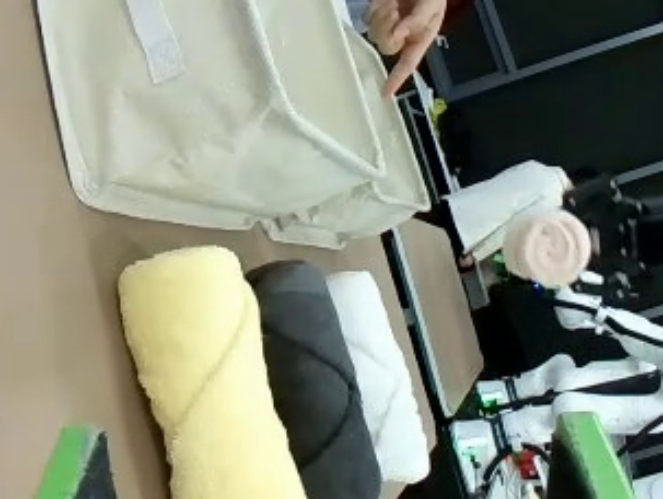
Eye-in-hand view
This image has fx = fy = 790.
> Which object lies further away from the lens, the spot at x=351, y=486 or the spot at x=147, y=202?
spot at x=351, y=486
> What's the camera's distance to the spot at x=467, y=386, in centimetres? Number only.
246.4
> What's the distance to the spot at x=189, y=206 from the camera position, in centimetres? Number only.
54.9
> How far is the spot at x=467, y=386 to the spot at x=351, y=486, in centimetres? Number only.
194.8
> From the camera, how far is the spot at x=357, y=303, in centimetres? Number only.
77.7
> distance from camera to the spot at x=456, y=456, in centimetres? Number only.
202.9
